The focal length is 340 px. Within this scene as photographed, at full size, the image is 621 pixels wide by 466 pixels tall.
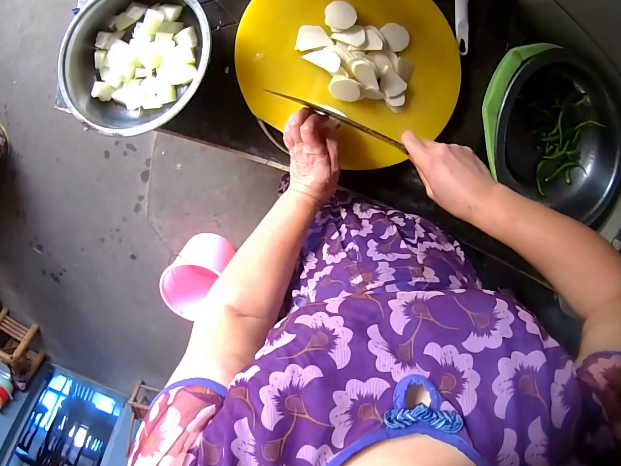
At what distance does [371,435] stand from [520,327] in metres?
0.131

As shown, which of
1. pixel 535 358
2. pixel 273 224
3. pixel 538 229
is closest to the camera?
pixel 535 358

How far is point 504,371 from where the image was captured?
0.601 feet

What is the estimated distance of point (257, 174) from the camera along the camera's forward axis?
125.5 centimetres

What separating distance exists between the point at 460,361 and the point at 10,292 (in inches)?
112.67

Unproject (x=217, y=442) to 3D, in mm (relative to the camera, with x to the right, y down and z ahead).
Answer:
(-56, 131, 179)

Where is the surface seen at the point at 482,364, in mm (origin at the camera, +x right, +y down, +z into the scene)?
(118, 83, 195)

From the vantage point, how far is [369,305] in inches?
9.94

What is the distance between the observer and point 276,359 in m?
0.223

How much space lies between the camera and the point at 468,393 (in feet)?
0.603

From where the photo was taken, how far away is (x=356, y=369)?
220 millimetres

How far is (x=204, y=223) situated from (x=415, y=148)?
120.6cm

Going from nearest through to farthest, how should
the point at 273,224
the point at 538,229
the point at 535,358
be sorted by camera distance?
the point at 535,358
the point at 538,229
the point at 273,224

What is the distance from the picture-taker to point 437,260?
369mm

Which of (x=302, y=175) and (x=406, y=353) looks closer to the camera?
(x=406, y=353)

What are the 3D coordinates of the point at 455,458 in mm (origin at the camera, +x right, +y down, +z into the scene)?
(97, 137, 167)

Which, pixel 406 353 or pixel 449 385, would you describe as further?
pixel 406 353

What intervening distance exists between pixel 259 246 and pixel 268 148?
0.607 feet

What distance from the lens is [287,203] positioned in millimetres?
465

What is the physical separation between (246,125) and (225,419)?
433 mm

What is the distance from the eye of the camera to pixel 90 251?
61.74 inches

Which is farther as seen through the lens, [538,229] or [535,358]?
[538,229]

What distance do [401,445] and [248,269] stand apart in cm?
27.3
